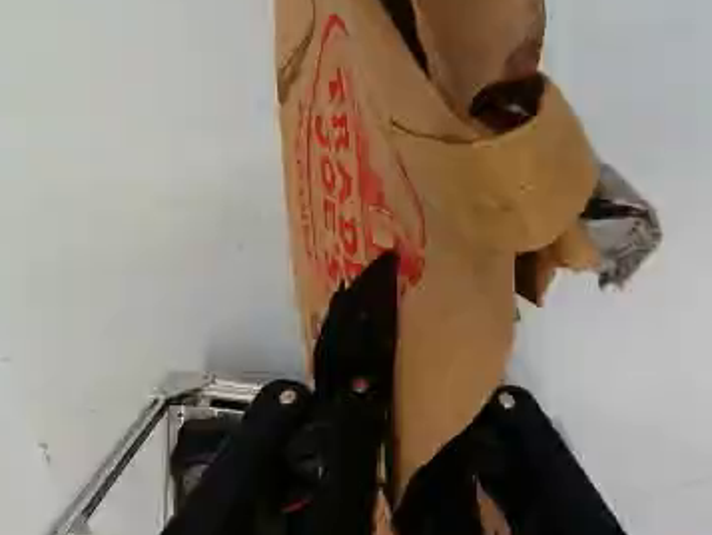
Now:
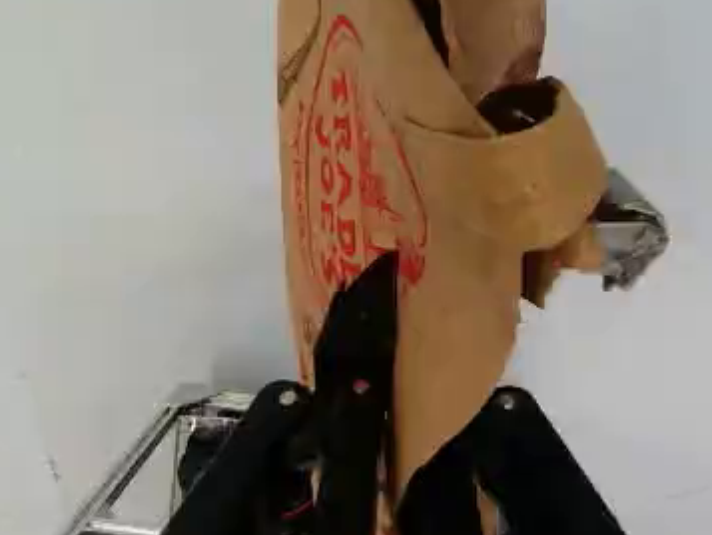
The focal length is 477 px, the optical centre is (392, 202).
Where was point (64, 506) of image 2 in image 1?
[57, 490]
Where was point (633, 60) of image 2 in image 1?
[666, 17]
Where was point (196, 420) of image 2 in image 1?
[187, 411]
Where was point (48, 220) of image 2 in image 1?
[18, 199]
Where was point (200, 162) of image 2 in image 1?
[180, 134]
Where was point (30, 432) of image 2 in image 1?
[17, 418]
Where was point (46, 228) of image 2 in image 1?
[17, 207]
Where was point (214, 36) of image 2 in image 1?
out of view
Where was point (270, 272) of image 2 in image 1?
[261, 254]
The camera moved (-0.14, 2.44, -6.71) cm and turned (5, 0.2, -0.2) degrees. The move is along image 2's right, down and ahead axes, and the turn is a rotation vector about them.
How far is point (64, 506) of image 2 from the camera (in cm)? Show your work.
Match in image 1: (57, 490)
Lens distortion: small
Corrected for the turn = (57, 490) rotated by (-5, -0.2, 0.2) degrees = (33, 550)
Shift in y = 550 - 506 = 44 px
Pixels from centre = 550 - 202 = 348 px
Depth = (focal length · move down - pixels from centre · move ahead) / shift = (477 · 2.44 - 348 · (-6.71)) / 44 = (1163.88 - (-2335.08)) / 44 = 3498.96 / 44 = 79.5 cm
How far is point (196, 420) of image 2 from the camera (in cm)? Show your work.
Match in image 1: (187, 411)
Lens distortion: small
Corrected for the turn = (187, 411) rotated by (-5, -0.2, 0.2) degrees = (175, 462)
Shift in y = 462 - 420 = 42 px
Pixels from centre = 462 - 202 = 260 px
Depth = (focal length · move down - pixels from centre · move ahead) / shift = (477 · 2.44 - 260 · (-6.71)) / 42 = (1163.88 - (-1744.6)) / 42 = 2908.48 / 42 = 69.2 cm
